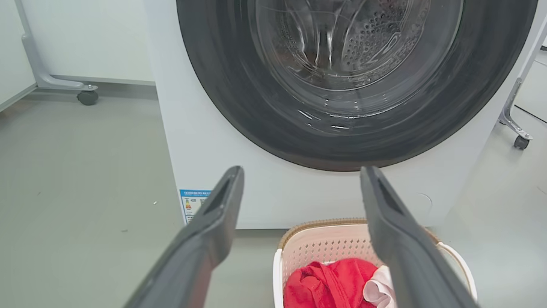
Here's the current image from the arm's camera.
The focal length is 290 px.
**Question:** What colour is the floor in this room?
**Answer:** The floor is a pale greenish grey.

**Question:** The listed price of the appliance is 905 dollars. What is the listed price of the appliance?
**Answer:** 905 dollars

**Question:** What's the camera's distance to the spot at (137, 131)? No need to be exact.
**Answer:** Around 1026 mm

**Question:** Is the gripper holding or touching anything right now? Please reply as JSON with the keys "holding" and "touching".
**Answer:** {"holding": null, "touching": null}

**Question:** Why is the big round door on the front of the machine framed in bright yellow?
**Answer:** It isn't; the frame is dark grey.

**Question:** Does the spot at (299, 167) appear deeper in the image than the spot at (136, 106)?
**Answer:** No

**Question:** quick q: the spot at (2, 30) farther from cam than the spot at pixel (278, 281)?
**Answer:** Yes

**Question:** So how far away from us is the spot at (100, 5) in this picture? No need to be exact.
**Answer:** Around 1015 mm

